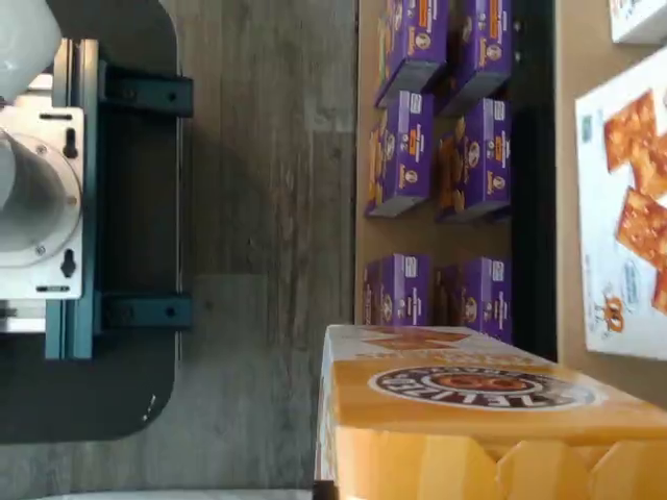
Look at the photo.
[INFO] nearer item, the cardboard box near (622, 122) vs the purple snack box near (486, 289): The cardboard box
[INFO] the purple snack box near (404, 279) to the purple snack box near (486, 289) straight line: 111 millimeters
